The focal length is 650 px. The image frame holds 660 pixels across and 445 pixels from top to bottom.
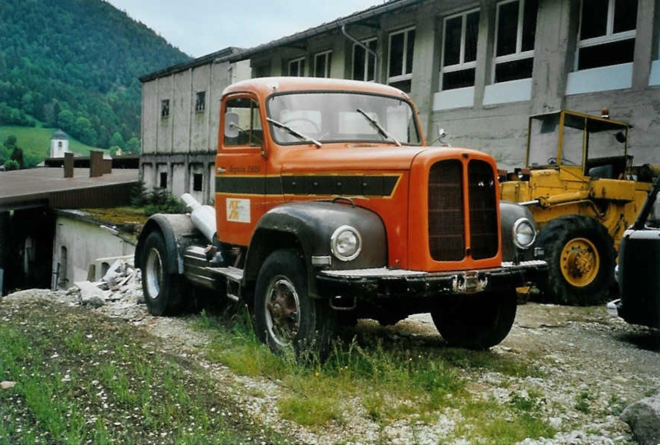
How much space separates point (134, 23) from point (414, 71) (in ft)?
28.6

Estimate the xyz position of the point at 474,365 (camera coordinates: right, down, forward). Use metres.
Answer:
(1.24, 1.23, 5.61)

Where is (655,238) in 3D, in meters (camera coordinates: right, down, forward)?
(3.01, 0.15, 6.03)

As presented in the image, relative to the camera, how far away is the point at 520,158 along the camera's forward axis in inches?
516

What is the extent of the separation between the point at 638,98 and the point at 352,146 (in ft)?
23.6

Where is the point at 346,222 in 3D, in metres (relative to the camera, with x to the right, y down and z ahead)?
(0.13, 0.00, 4.96)

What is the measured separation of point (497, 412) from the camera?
440cm

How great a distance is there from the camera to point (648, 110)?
10.9 m

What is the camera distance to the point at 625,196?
9766 millimetres

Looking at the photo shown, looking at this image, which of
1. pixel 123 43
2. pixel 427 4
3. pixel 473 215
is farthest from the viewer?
pixel 427 4

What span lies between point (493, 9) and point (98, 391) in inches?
468

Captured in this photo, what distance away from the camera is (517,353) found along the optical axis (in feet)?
20.1

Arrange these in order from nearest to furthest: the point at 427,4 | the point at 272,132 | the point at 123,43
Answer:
1. the point at 272,132
2. the point at 123,43
3. the point at 427,4

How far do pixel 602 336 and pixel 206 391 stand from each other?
448 cm

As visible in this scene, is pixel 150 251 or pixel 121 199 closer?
pixel 150 251

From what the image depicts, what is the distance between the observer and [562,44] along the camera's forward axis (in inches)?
486

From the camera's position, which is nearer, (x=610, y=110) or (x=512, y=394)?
(x=512, y=394)

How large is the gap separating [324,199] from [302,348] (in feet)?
4.28

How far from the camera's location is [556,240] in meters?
8.62

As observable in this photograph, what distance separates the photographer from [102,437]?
3771 mm

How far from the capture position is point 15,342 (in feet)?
20.5

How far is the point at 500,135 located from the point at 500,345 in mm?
7965
